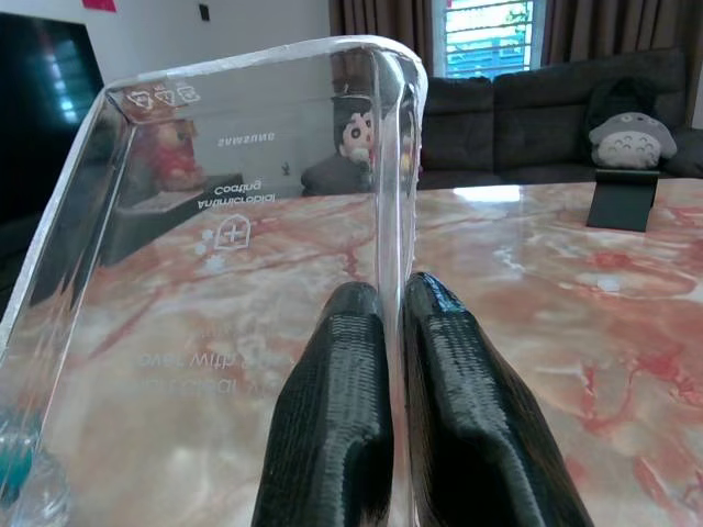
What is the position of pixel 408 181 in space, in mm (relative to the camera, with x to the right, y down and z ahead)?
(14, -20, 112)

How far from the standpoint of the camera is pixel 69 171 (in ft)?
0.467

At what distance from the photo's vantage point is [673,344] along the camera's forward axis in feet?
1.078

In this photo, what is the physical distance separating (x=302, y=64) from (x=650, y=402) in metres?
0.291

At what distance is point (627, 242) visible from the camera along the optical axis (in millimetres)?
507

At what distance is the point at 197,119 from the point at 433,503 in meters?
0.131

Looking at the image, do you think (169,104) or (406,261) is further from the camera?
(169,104)

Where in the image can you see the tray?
(219, 254)

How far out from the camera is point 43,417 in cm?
13.7

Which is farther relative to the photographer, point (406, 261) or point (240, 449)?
point (240, 449)

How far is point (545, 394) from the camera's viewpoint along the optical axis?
294 mm

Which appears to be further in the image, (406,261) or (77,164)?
(77,164)

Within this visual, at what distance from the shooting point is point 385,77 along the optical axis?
0.116 m

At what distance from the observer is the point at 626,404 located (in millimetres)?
279

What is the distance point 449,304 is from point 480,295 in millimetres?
362

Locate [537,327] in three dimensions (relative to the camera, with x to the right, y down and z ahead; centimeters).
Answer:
(15.2, 5.6, 36.7)

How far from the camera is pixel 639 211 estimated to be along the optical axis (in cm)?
54.2

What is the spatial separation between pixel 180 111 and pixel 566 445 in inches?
10.29
